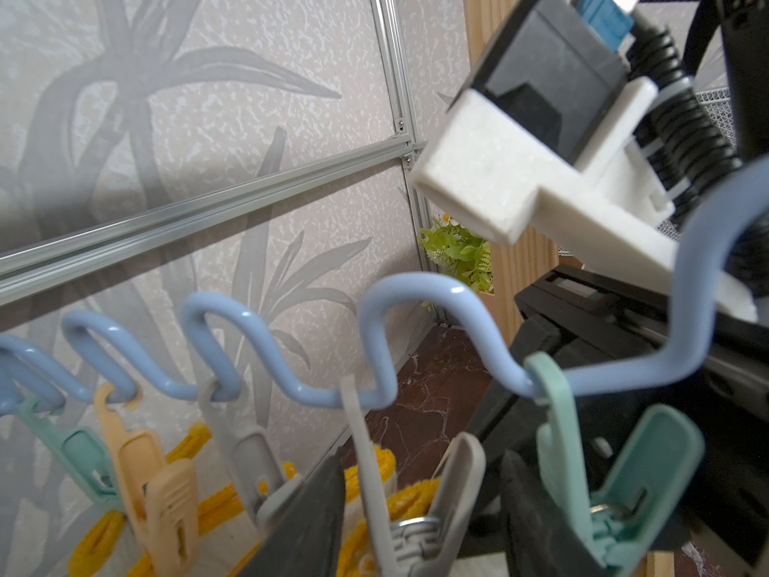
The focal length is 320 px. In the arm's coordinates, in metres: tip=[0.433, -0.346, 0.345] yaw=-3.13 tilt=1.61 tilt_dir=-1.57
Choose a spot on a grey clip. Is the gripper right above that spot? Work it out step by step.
Grey clip: at (412, 523)
Spot straight below the gripper: (422, 470)
Offset right in the image ≈ -0.006 m
Offset up in the image ≈ -0.007 m
Image right, in the arm's axes = (cos(yaw), sin(yaw)) = (cos(-3.13), sin(-3.13)) = (-1.000, -0.012)
Image up, in the arm's axes = (-sin(yaw), cos(yaw)) = (0.012, -1.000)
Move = offset right · image right + offset up · image up = -0.006 · (-1.000, -0.012) + (-0.007) · (0.012, -1.000) = (0.006, 0.007) m
Goal = tip + move = (0.433, -0.346) + (0.006, 0.007) = (0.439, -0.339) m
Length of the move = √(0.006² + 0.007²) = 0.009 m
Lined up (within 0.02 m)? 0.009 < 0.02, so yes
